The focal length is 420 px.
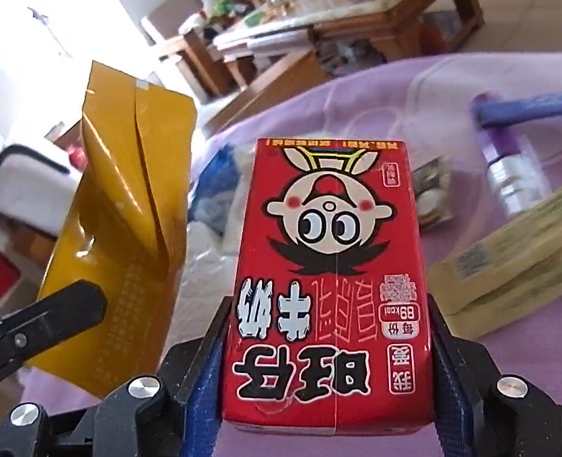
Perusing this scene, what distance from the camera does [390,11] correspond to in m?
1.453

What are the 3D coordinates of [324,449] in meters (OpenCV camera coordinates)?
(0.018, 0.104, 0.175)

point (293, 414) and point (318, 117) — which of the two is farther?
point (318, 117)

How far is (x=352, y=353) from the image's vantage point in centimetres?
9.8

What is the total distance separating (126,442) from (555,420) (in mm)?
81

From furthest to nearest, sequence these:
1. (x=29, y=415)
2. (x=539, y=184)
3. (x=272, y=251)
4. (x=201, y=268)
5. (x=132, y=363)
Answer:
(x=201, y=268)
(x=539, y=184)
(x=132, y=363)
(x=272, y=251)
(x=29, y=415)

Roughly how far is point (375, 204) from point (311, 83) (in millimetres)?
1025

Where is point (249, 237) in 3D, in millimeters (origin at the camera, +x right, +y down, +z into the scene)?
(-9, 3, 117)

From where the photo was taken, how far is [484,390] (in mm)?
76

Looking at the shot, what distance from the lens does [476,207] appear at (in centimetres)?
23.0

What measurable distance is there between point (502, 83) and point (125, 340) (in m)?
0.314

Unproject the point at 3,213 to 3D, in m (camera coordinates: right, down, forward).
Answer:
(-0.691, -0.029, 0.865)

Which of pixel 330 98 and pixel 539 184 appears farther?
pixel 330 98

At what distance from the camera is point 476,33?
1.853m

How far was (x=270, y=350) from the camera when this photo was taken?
100 mm

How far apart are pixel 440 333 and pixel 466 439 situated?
0.110 ft

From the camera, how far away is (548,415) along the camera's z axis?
0.206 feet

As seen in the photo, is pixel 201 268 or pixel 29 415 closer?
pixel 29 415

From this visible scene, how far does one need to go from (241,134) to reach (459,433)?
1.389 feet

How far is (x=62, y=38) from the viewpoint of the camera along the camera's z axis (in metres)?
2.786

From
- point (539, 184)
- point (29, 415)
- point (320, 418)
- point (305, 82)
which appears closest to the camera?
point (29, 415)

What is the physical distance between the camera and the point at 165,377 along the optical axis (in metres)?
0.088
